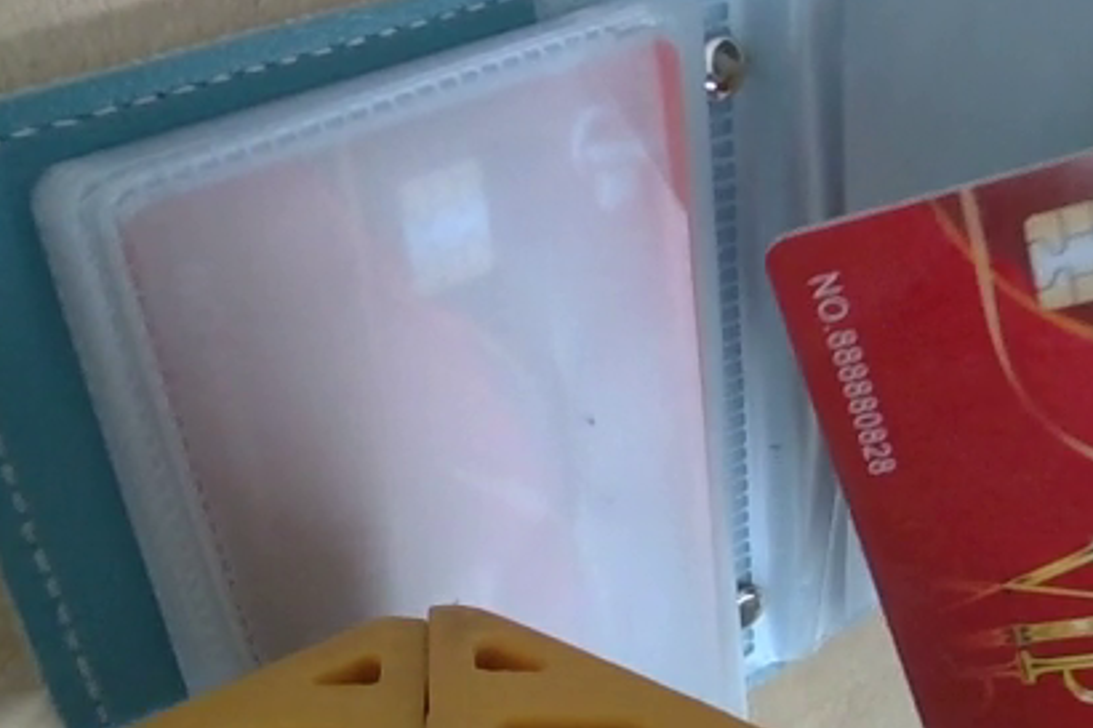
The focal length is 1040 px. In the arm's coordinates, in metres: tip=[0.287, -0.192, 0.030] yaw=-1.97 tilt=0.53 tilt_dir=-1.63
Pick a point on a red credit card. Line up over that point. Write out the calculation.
Red credit card: at (1038, 350)
Where the gripper would land: (370, 599)
Gap right in the picture ≈ 0.063 m
Gap up in the picture ≈ 0.024 m
Picture right, in the arm's axes = (cos(yaw), sin(yaw)) = (cos(-1.97), sin(-1.97)) = (-0.389, -0.921)
Picture up, in the arm's axes = (-sin(yaw), cos(yaw)) = (0.921, -0.389)
Move = gap right × picture right + gap up × picture up = 0.063 × (-0.389, -0.921) + 0.024 × (0.921, -0.389) = (-0.002, -0.067) m
New position = tip + move = (0.287, -0.192) + (-0.002, -0.067) = (0.285, -0.259) m
Distance to move = √((-0.002)² + (-0.067)²) = 0.067 m
Lined up already (within 0.02 m)? 0.067 ≥ 0.02, so no
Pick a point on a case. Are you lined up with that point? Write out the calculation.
Case: at (942, 25)
Where the gripper would land: (370, 599)
Gap right in the picture ≈ 0.079 m
Gap up in the picture ≈ 0.054 m
Picture right, in the arm's axes = (cos(yaw), sin(yaw)) = (cos(-1.97), sin(-1.97)) = (-0.389, -0.921)
Picture up, in the arm's axes = (-sin(yaw), cos(yaw)) = (0.921, -0.389)
Move = gap right × picture right + gap up × picture up = 0.079 × (-0.389, -0.921) + 0.054 × (0.921, -0.389) = (0.019, -0.094) m
New position = tip + move = (0.287, -0.192) + (0.019, -0.094) = (0.306, -0.286) m
Distance to move = √(0.019² + (-0.094)²) = 0.096 m
Lined up (within 0.02 m)? 0.096 ≥ 0.02, so no
